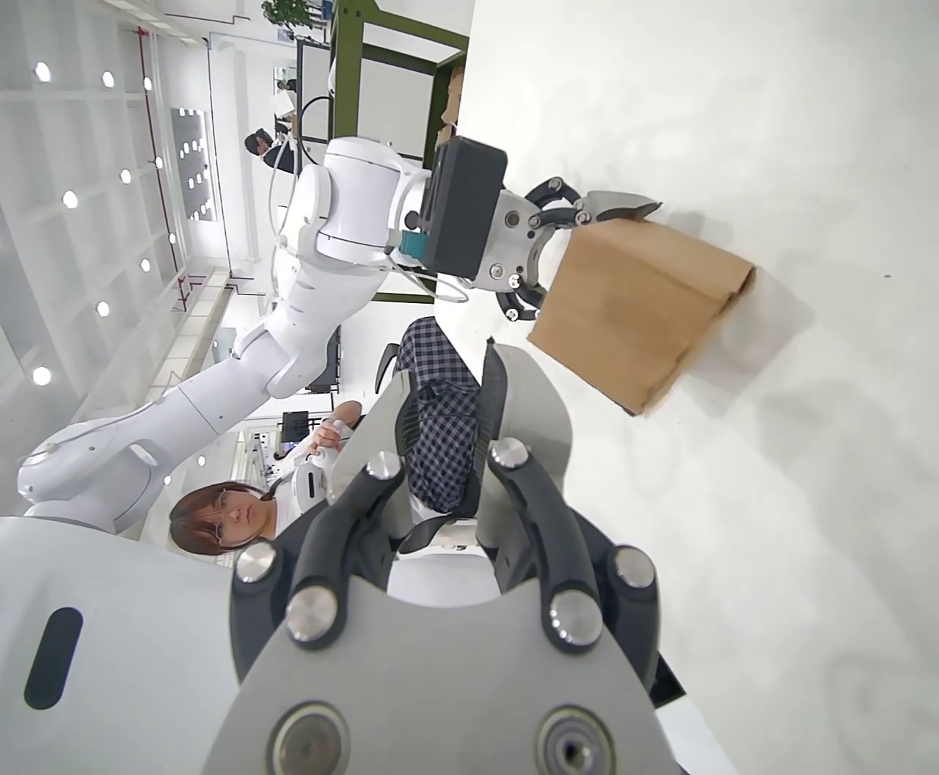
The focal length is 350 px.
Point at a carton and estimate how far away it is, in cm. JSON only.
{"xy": [645, 302], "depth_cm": 16.5}
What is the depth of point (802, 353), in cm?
17.0
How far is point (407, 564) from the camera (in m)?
0.45
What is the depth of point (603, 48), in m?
0.27
